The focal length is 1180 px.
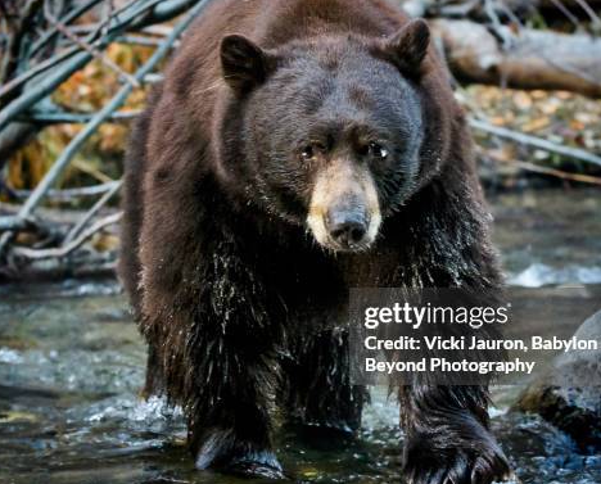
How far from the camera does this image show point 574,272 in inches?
355

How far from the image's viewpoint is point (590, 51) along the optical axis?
11200mm

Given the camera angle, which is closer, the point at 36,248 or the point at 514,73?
the point at 36,248

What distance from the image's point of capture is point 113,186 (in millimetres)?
8154

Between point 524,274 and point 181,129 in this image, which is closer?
point 181,129

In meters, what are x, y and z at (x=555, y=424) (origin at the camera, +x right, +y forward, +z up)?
(1.16, 5.42, -0.83)

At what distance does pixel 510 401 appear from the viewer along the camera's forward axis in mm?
6092

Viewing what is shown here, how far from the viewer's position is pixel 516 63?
11243 millimetres

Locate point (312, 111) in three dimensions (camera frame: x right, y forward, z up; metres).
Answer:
(0.05, 4.58, 0.51)

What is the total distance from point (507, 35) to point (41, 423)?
5.65 m

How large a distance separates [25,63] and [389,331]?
12.5ft

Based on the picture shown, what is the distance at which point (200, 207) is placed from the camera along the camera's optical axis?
492 cm

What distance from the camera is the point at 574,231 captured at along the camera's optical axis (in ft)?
35.1

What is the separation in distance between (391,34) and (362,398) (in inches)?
75.8

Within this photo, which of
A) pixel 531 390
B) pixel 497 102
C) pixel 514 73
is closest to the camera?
pixel 531 390

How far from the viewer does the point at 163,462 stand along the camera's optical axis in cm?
510

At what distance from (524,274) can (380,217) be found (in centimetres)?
484

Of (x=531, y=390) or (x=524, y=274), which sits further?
(x=524, y=274)

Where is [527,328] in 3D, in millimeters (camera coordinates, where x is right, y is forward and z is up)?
(1393, 7290, -529)

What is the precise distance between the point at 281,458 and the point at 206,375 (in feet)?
1.74

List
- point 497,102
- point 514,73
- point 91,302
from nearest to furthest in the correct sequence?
point 91,302, point 514,73, point 497,102

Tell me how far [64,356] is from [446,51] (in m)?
5.65

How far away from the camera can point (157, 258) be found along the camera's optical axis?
508 centimetres
